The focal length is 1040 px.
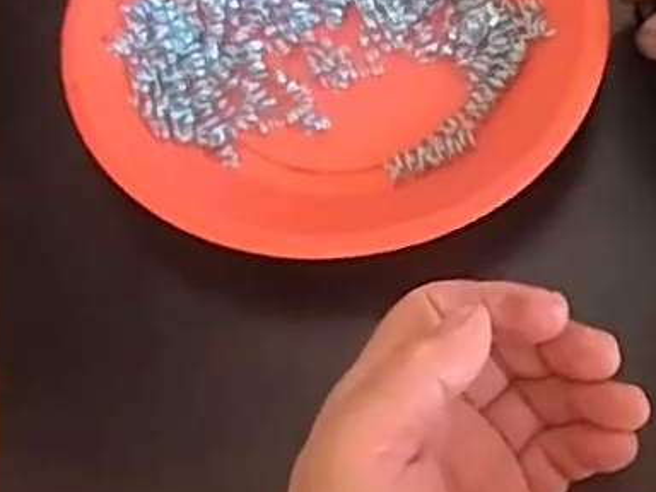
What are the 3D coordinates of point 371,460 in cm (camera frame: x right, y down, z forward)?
(1.1, 5.1, 25.2)

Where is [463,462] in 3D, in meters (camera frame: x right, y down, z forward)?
(0.039, 0.062, 0.300)

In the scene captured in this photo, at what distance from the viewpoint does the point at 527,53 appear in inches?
14.89

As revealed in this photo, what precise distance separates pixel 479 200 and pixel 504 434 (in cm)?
8.2

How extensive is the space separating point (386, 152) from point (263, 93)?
52mm

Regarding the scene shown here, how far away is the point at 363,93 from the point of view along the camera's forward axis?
1.273 feet

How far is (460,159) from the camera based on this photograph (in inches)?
14.55

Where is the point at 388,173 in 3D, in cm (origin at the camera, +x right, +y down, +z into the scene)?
(2.2, -2.6, 37.4)

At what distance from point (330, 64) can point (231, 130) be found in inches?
1.80

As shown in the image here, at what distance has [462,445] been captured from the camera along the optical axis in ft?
0.988

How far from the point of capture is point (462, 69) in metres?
0.386

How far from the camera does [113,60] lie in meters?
0.390

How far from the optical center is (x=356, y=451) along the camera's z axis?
9.93 inches

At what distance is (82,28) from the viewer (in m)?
0.393

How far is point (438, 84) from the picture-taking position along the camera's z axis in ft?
1.266
